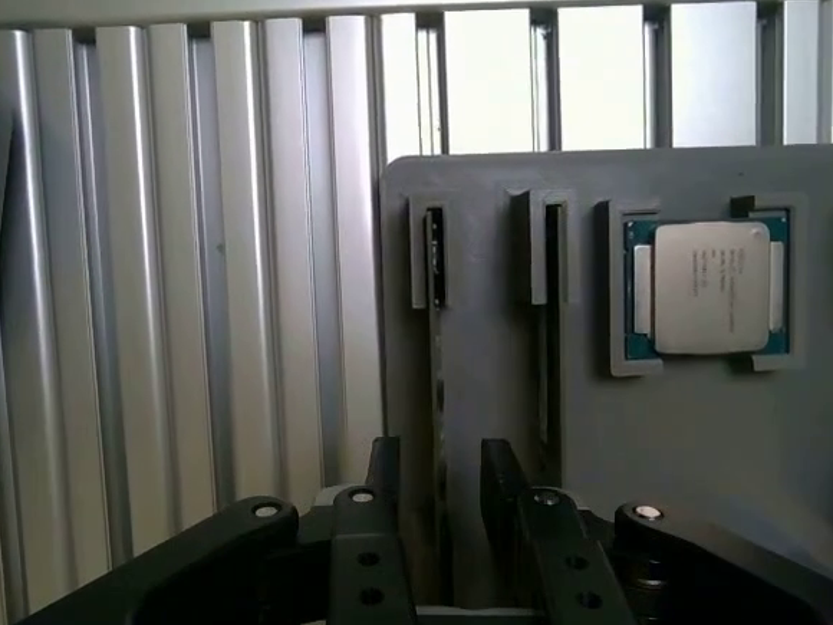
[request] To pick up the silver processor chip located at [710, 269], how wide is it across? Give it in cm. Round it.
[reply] 4 centimeters.
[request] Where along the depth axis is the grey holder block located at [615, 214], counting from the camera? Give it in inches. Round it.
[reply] 7 inches.
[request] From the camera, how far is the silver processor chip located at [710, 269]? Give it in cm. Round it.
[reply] 18 centimeters.
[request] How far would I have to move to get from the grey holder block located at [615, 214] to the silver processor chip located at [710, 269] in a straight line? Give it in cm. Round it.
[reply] 3 centimeters.
